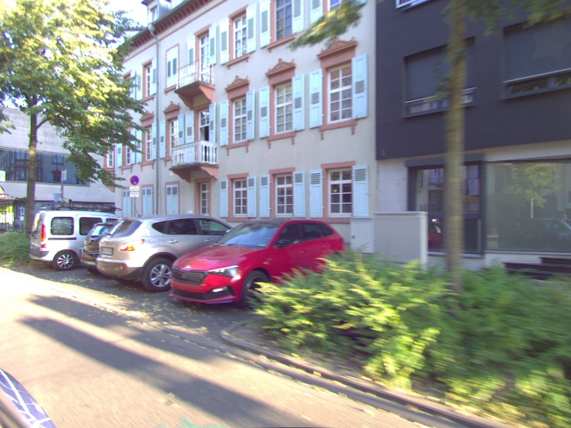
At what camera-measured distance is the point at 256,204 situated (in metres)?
14.2

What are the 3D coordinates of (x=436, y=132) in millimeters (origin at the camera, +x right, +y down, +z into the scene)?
(4050, -2119, 9419)

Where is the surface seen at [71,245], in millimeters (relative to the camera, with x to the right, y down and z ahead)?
(-6409, 927, 10860)

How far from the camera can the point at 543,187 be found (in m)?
8.41

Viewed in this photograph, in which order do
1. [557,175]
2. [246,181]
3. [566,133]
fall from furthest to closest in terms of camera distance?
[246,181]
[557,175]
[566,133]

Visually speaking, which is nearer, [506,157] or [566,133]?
[566,133]

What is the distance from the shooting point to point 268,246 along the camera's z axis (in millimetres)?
6337

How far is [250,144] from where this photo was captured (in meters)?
14.4

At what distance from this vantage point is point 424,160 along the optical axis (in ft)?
31.5

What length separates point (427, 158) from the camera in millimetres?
9771

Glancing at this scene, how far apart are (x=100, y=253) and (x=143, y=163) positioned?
13.7 m

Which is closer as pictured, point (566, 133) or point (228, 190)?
point (566, 133)

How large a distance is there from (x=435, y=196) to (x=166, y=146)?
13378 mm

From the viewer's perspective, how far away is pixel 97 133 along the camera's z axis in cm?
1409

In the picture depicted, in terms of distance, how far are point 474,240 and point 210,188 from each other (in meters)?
10.8

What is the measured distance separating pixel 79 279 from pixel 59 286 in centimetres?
125

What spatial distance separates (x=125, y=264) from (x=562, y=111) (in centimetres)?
977

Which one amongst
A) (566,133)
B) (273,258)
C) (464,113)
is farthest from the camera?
(566,133)

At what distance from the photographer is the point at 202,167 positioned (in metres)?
15.2

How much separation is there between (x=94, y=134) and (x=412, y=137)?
37.8 feet

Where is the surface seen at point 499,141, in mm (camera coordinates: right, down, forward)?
(5143, -1693, 8408)

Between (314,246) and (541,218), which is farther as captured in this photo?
(541,218)

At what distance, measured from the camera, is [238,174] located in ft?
48.9
